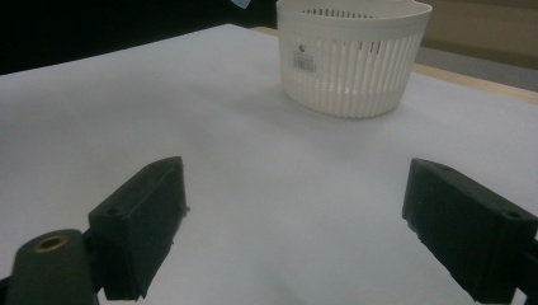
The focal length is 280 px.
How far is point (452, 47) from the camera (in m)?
1.379
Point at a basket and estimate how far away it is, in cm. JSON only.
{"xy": [352, 56], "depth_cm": 26.1}
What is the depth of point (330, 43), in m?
0.257
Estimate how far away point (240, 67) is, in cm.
42.3
